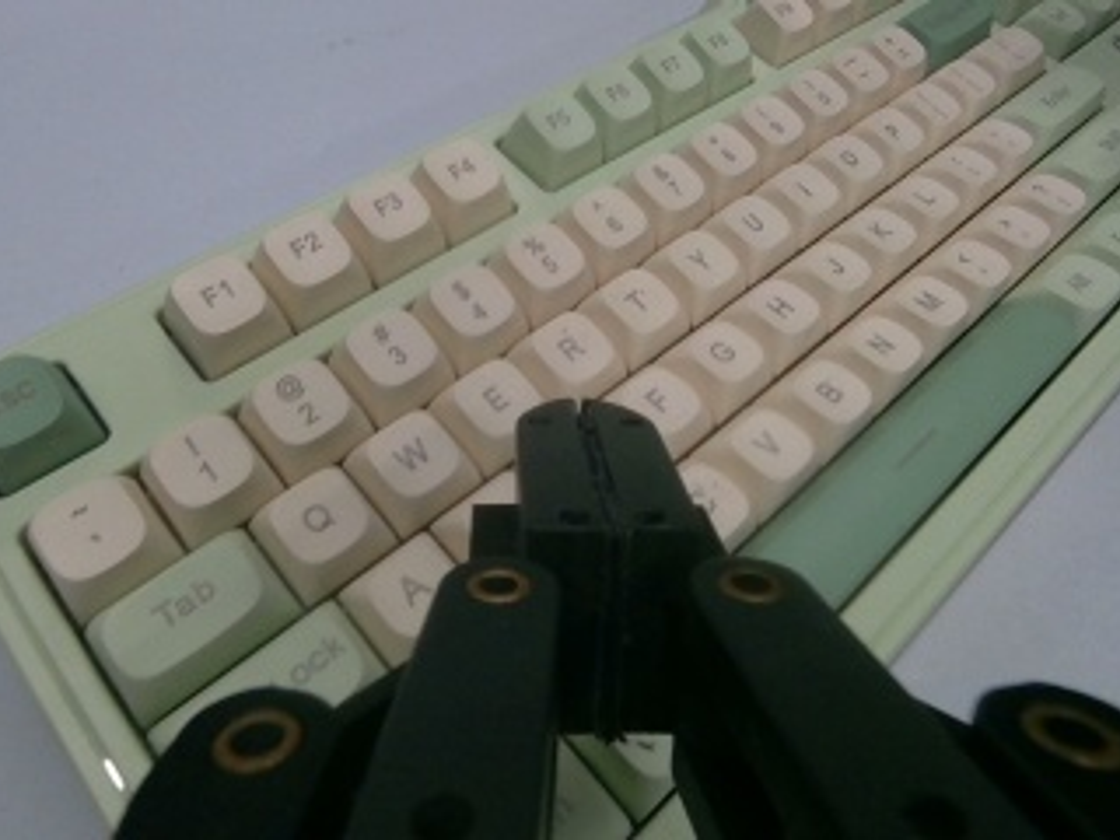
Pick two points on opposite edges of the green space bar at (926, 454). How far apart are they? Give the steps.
True size ≈ 1.7 cm
Edge pixels: (886, 414), (953, 481)
Apparent size = √((953 − 886)² + (481 − 414)²) = 95 px
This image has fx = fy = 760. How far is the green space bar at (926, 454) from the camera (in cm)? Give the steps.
Depth = focal length × true size / apparent size = 760 × 1.7 / 95 = 13.6 cm
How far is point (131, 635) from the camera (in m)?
0.109
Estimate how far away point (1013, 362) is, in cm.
15.5
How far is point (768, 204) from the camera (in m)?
0.171
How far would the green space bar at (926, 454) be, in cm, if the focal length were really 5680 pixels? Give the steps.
Depth = focal length × true size / apparent size = 5680 × 1.7 / 95 = 101.6 cm
